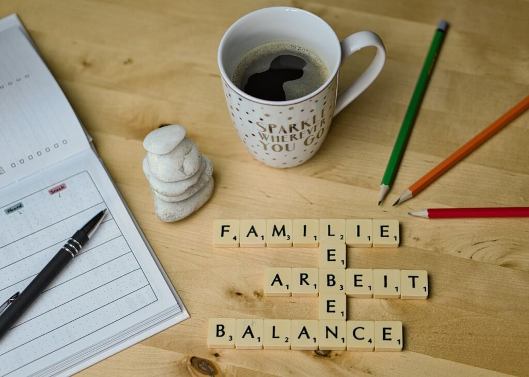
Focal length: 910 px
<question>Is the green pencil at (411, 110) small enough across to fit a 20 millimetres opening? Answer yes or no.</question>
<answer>Yes.</answer>
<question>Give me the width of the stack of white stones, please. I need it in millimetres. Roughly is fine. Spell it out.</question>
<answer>Forty-four millimetres.</answer>
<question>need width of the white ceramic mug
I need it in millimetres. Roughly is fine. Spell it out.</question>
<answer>Ninety-three millimetres.</answer>
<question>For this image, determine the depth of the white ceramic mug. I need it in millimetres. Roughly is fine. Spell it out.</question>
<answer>Five hundred eighty-three millimetres.</answer>
